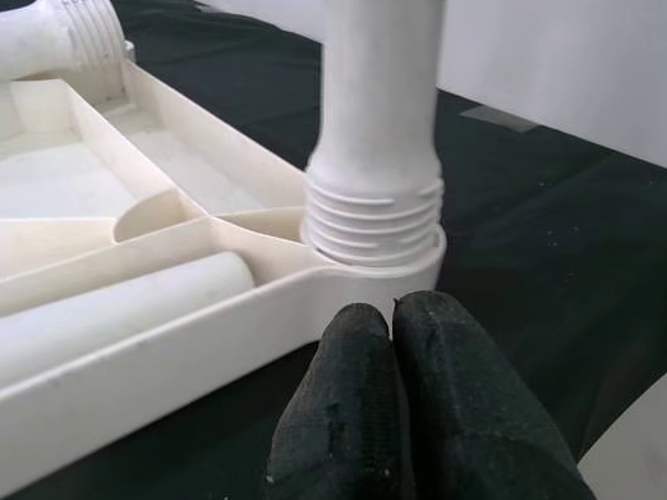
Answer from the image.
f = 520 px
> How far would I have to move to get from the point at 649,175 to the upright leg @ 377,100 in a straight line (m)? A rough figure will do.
about 0.30m
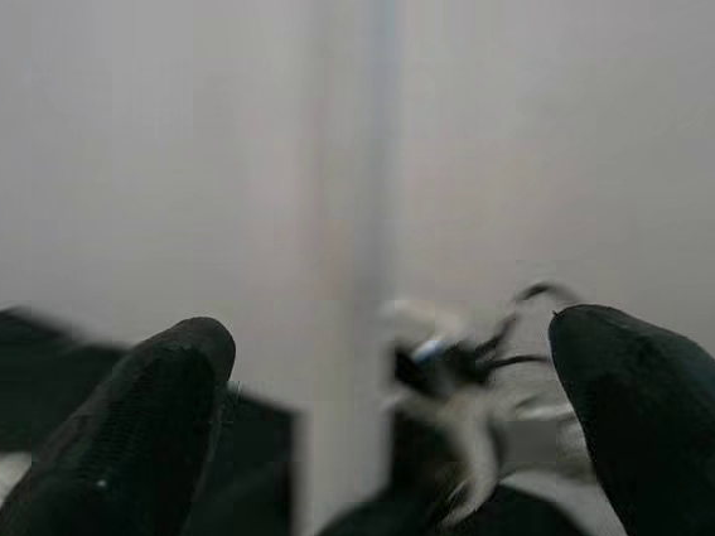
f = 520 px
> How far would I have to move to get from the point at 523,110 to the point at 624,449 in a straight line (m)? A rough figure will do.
about 0.42m
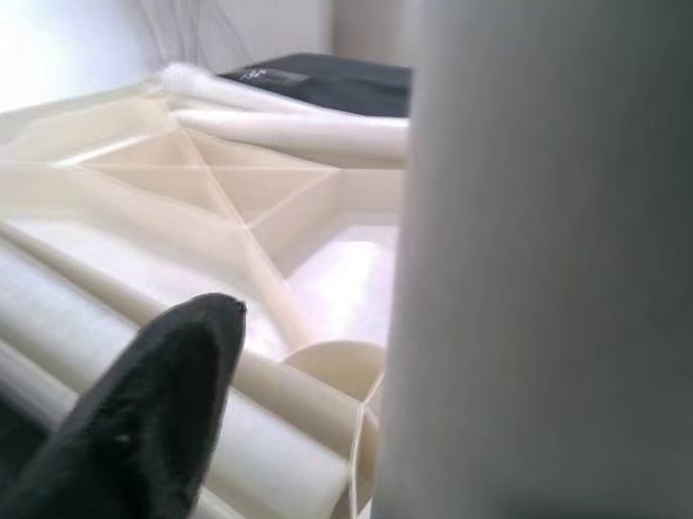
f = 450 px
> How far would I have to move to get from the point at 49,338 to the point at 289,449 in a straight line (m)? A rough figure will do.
about 0.08m
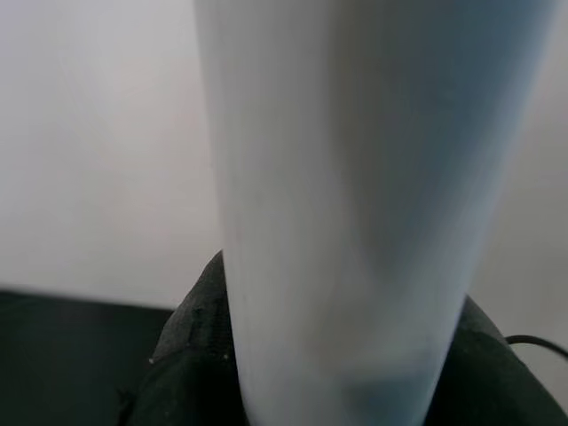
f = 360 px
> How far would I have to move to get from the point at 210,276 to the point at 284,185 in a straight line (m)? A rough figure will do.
about 0.03m
